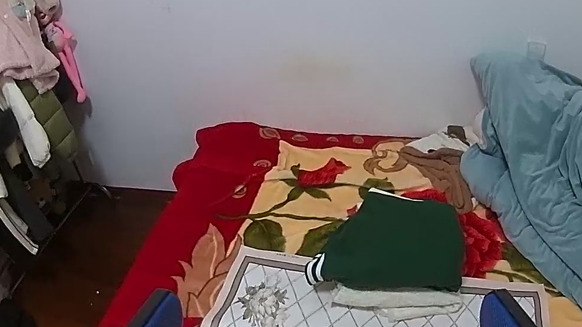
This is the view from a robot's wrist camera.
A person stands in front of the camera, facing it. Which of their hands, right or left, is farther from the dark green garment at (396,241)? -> Right.
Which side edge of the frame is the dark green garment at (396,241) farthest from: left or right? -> Left.
